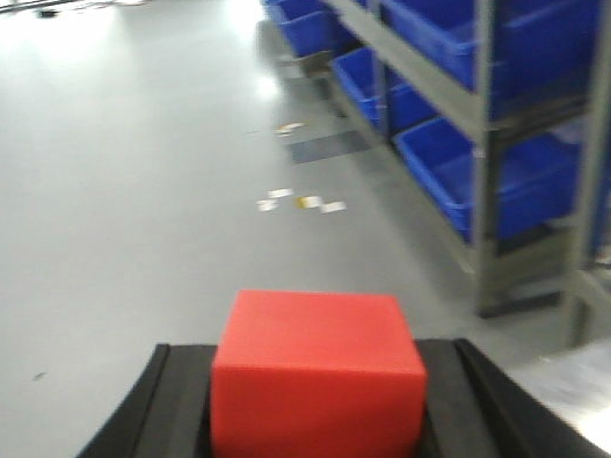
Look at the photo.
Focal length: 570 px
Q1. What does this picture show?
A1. A red block-shaped object is close to the camera, with a grey floor and metal shelves of blue bins behind it.

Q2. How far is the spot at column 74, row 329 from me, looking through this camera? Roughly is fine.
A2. approximately 1593mm

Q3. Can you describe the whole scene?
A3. A bright red, box-like object sits at the bottom of the view, with dark gripper parts on either side of it. Behind it is a smooth grey floor with a few small pale marks or scraps on it. Metal shelves holding blue plastic bins stand along the right side, and the background is blurry.

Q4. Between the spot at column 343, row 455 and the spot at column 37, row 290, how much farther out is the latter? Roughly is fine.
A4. approximately 1698mm

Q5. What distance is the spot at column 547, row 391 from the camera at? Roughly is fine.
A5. approximately 396mm

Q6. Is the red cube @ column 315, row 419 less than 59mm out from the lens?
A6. no

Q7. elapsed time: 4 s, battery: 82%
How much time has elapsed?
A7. 4 seconds have elapsed.

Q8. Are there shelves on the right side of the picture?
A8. Yes, there are metal shelves on the right.

